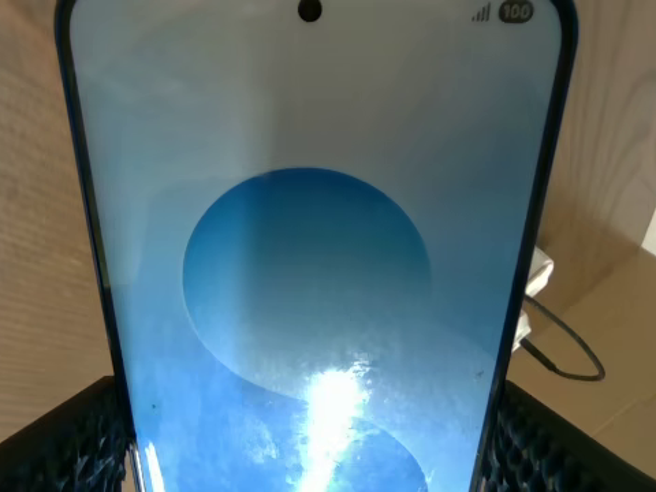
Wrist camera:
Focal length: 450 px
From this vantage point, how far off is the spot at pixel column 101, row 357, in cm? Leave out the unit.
21.3
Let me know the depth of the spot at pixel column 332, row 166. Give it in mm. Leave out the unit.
73
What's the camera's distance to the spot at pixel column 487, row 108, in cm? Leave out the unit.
6.9
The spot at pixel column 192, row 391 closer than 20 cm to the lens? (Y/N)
Y
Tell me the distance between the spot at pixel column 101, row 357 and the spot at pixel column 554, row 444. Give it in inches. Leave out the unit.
8.1
